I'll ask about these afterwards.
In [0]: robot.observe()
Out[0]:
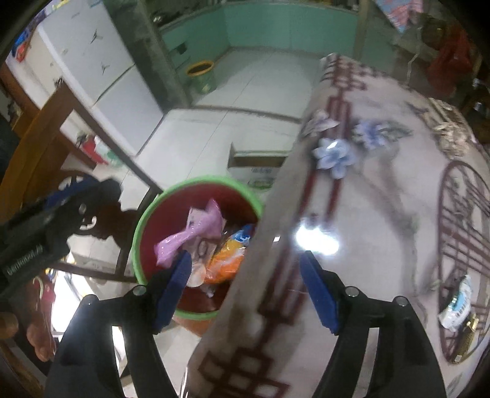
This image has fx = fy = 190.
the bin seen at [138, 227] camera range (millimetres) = 306
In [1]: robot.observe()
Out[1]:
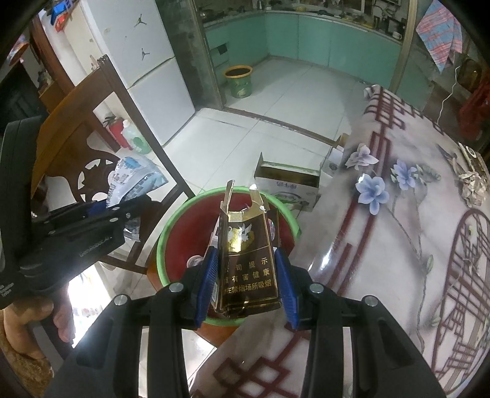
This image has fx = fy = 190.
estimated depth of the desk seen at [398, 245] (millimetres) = 190
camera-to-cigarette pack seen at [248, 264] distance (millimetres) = 119
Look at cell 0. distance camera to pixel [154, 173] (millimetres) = 1224
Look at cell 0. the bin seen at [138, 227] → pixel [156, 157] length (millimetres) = 1154
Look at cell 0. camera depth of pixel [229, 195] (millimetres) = 337
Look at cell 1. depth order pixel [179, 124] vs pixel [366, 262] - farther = pixel [179, 124]
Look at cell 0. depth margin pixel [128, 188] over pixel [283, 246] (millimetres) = 1028
